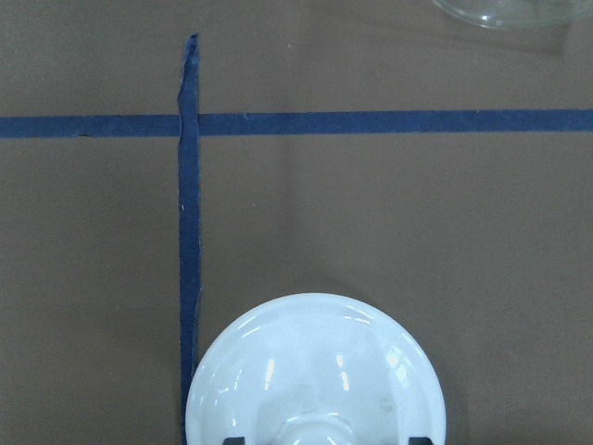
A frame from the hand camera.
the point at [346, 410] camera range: 18 centimetres
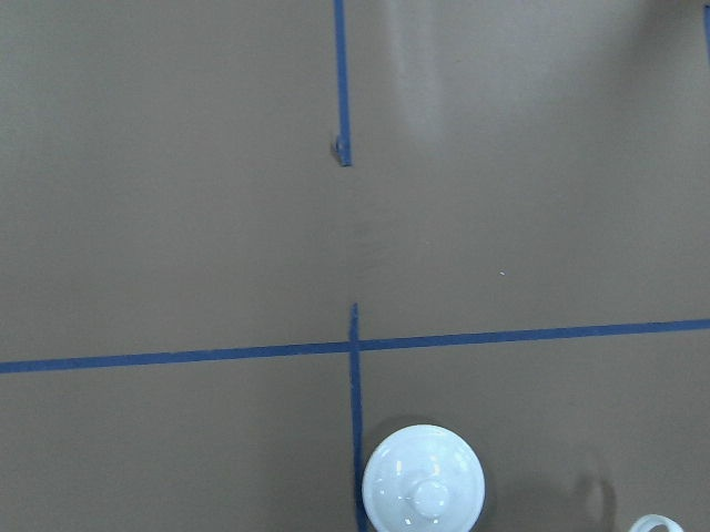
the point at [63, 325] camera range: 46 centimetres
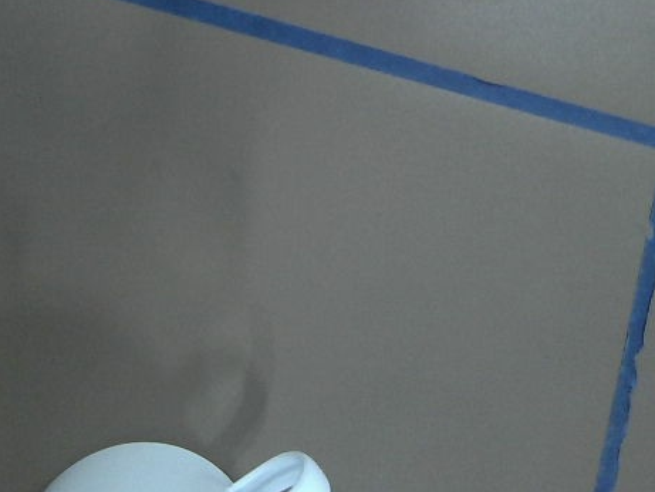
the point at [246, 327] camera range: 28 centimetres
